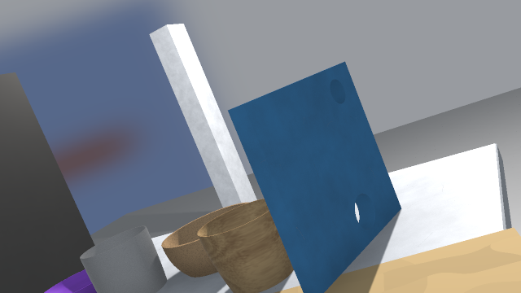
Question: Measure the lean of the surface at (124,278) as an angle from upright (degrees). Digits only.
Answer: 2

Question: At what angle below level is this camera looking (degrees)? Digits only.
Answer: 6

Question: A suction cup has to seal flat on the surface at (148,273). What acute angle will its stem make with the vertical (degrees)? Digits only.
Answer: 87

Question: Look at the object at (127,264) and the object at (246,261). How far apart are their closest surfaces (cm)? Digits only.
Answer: 13.0

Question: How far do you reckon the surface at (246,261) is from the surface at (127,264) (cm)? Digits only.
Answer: 20.8

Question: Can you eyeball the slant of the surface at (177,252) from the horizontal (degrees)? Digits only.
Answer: 87

